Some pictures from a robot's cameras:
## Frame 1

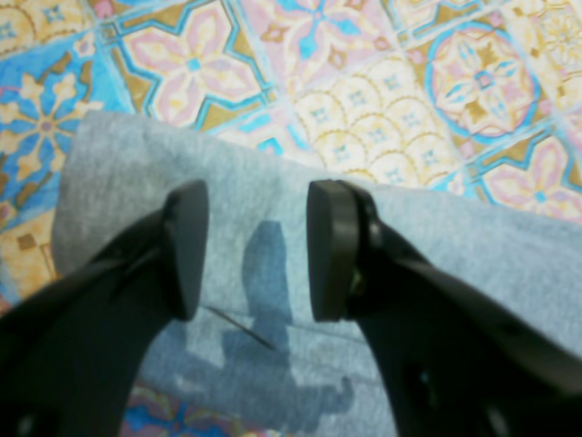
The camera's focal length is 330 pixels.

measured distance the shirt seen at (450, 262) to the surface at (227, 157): 5.7 inches
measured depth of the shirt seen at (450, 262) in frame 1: 8.0 inches
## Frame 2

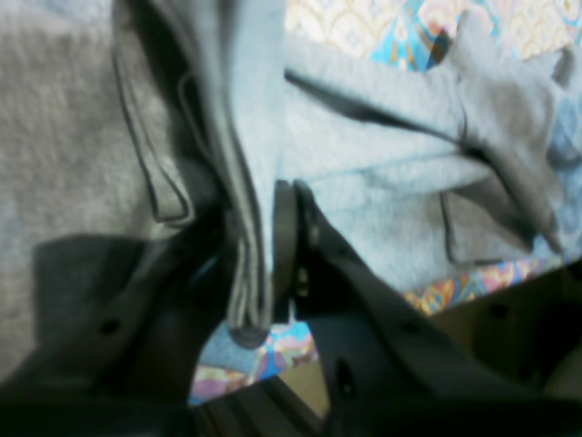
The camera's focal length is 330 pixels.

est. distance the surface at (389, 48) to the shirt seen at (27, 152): 8.9 inches
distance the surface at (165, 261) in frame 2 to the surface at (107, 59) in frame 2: 3.7 inches
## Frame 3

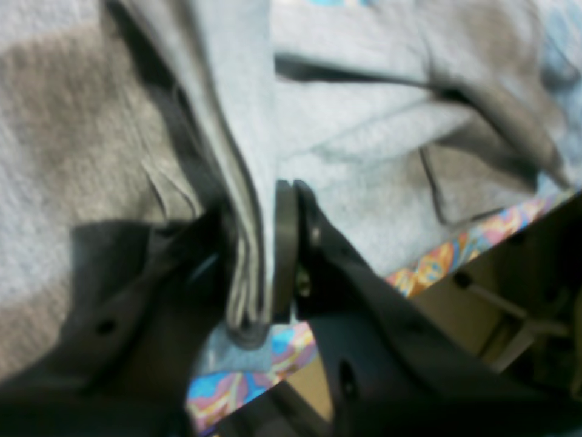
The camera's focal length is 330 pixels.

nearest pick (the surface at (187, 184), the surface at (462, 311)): the surface at (187, 184)
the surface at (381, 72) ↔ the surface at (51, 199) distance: 6.3 inches
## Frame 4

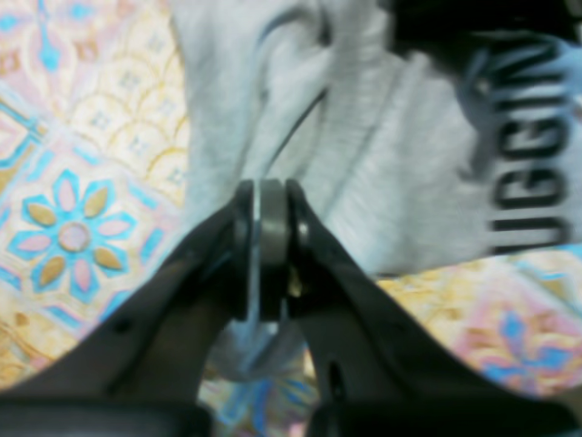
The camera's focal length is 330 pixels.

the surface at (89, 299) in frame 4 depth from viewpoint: 6.9 inches
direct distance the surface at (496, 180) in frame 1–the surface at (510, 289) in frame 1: 2.8 inches
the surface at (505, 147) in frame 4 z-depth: 8.2 inches
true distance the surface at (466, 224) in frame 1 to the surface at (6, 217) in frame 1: 10.4 inches
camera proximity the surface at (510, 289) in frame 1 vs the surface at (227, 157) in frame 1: the surface at (227, 157) in frame 1
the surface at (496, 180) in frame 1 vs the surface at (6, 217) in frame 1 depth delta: 2.5 inches
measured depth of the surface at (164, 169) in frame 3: 5.1 inches
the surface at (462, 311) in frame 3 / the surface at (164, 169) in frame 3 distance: 58.5 inches
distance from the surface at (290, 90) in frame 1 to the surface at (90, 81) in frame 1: 4.7 inches
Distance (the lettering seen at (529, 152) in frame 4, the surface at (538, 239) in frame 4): 2.1 inches
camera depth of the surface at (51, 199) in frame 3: 4.8 inches
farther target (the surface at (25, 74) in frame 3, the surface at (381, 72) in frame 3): the surface at (381, 72) in frame 3
